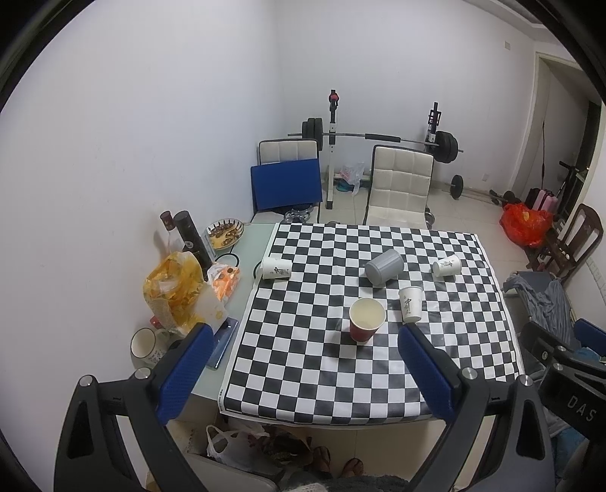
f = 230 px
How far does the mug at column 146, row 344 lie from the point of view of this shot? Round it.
50 cm.
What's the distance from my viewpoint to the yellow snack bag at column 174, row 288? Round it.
44 cm.
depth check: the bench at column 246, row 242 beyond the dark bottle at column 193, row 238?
Yep.
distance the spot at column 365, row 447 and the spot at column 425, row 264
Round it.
96 cm.
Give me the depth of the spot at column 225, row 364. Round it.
56 cm.
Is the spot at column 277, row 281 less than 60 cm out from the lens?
Nope.
